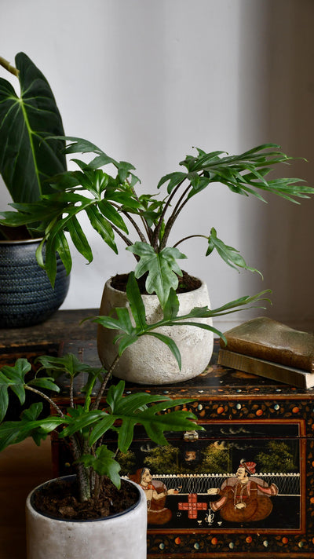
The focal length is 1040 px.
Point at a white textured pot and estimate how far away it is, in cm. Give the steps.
Location: (151, 348)
Edges: (97, 341), (212, 342)
Size in pixels = √((212 − 97)² + (342 − 341)²) = 115 px
Real size ≈ 16.9 cm
Distance from the camera = focal length × real size / size in pixels = 1040 × 16.9 / 115 = 152.8 cm
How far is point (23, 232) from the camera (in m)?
2.014
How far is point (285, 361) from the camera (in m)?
1.561
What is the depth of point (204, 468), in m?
1.537
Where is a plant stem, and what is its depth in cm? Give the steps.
Location: (163, 215)
Edges: (152, 246), (185, 177)
Size in pixels = √((185 − 152)² + (246 − 177)²) = 76 px
Real size ≈ 11.2 cm
Distance from the camera = focal length × real size / size in pixels = 1040 × 11.2 / 76 = 153.3 cm
